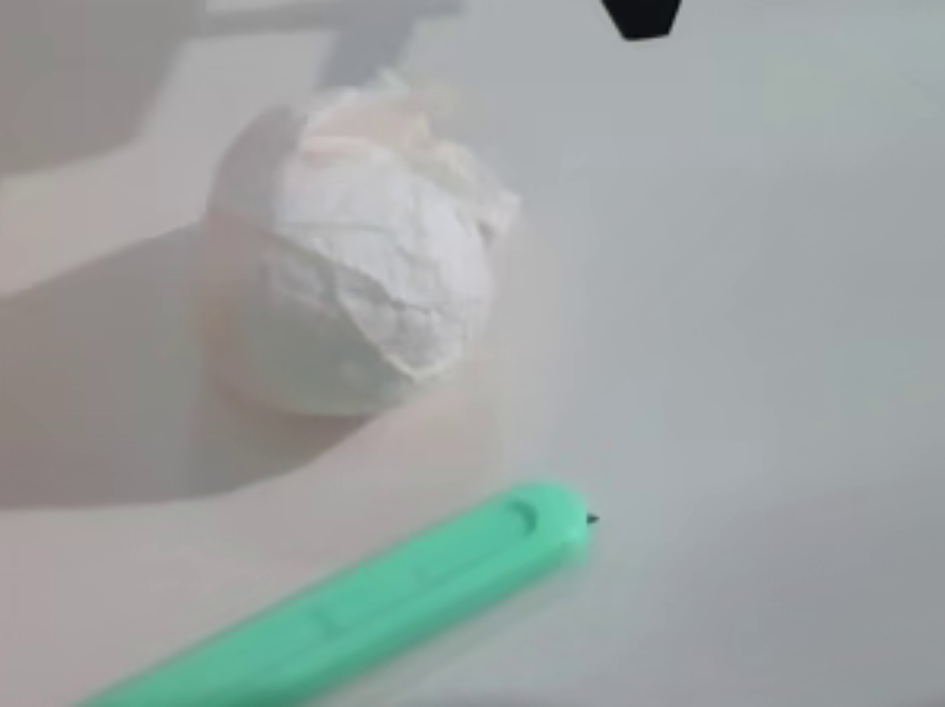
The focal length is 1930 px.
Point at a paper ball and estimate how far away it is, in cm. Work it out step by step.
Pixel: (353, 226)
Endpoints: (307, 413), (393, 88)
Span in pixels = sqrt((393 - 307)^2 + (413 - 88)^2) = 336 px
True span ≈ 5.8 cm
Distance from the camera = focal length * true span / span in pixels = 1930 * 5.8 / 336 = 33.3 cm
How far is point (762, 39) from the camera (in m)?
0.407
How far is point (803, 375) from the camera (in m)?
0.343
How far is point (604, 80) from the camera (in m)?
0.397
